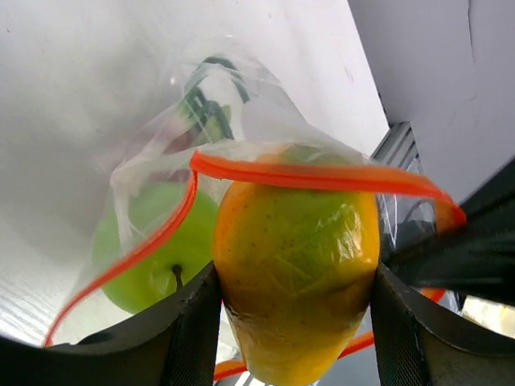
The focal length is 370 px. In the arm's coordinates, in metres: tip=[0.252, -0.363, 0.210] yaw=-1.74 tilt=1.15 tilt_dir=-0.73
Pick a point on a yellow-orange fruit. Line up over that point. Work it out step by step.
Yellow-orange fruit: at (295, 263)
Where the gripper would land: (111, 246)
Error right in the picture ≈ -0.027 m, ignoring height (the point only appears right of the landing spot because of the viewpoint)
Error up in the picture ≈ 0.004 m
Picture right, in the arm's axes = (cos(yaw), sin(yaw)) = (cos(-1.74), sin(-1.74)) = (-0.168, -0.986)
Picture up, in the arm's axes = (-sin(yaw), cos(yaw)) = (0.986, -0.168)
Move = error right × picture right + error up × picture up = -0.027 × (-0.168, -0.986) + 0.004 × (0.986, -0.168) = (0.008, 0.026) m
Goal = tip + move = (0.252, -0.363) + (0.008, 0.026) = (0.260, -0.337) m
Distance to move = √(0.008² + 0.026²) = 0.027 m
Lined up already (within 0.02 m)? 0.027 ≥ 0.02, so no
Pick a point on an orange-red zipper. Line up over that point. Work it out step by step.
Orange-red zipper: at (309, 175)
Where the gripper would land: (111, 246)
Error right in the picture ≈ -0.028 m, ignoring height (the point only appears right of the landing spot because of the viewpoint)
Error up in the picture ≈ 0.032 m
Picture right, in the arm's axes = (cos(yaw), sin(yaw)) = (cos(-1.74), sin(-1.74)) = (-0.168, -0.986)
Picture up, in the arm's axes = (-sin(yaw), cos(yaw)) = (0.986, -0.168)
Move = error right × picture right + error up × picture up = -0.028 × (-0.168, -0.986) + 0.032 × (0.986, -0.168) = (0.036, 0.022) m
Goal = tip + move = (0.252, -0.363) + (0.036, 0.022) = (0.288, -0.341) m
Distance to move = √(0.036² + 0.022²) = 0.042 m
Lined up already (within 0.02 m)? 0.042 ≥ 0.02, so no
